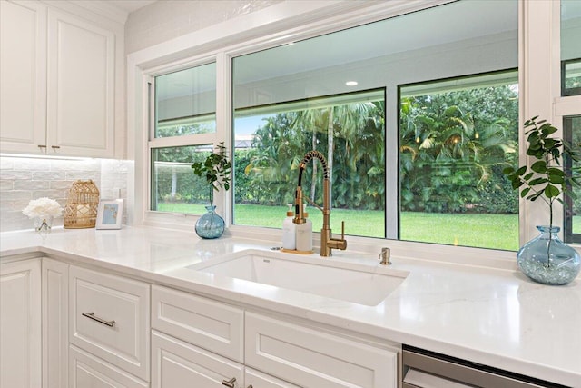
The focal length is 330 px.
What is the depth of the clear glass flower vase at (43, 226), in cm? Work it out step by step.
Edges: (33, 219), (53, 219)
True size: about 13.7 cm
Size in the image = 53 - 33 = 20 px
Depth = focal length * true size / size in the image = 330 * 13.7 / 20 = 226.1 cm
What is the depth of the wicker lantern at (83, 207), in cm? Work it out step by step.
Edges: (85, 180), (77, 228)
True size: about 35.6 cm
Size in the image = sqrt((85 - 77)^2 + (228 - 180)^2) = 49 px
Depth = focal length * true size / size in the image = 330 * 35.6 / 49 = 239.8 cm
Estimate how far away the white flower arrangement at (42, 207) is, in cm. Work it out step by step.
Edges: (22, 209), (63, 209)
True size: about 26.1 cm
Size in the image = 63 - 22 = 41 px
Depth = focal length * true size / size in the image = 330 * 26.1 / 41 = 210.1 cm
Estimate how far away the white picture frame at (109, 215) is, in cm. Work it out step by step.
Edges: (109, 199), (109, 229)
True size: about 21.2 cm
Size in the image = 229 - 199 = 30 px
Depth = focal length * true size / size in the image = 330 * 21.2 / 30 = 233.2 cm
